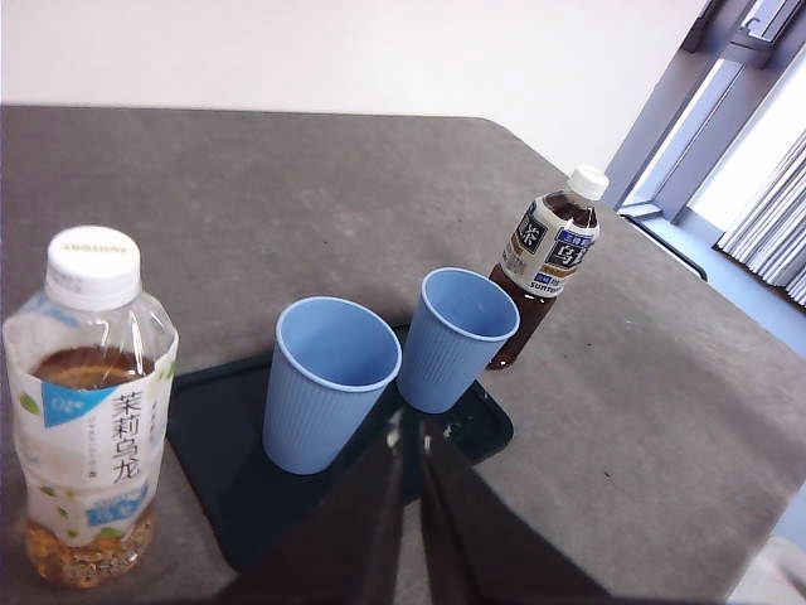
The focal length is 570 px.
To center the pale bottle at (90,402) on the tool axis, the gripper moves 12.5 cm to the left and 4.2 cm down.
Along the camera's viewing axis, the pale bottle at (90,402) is 22.0 cm out.
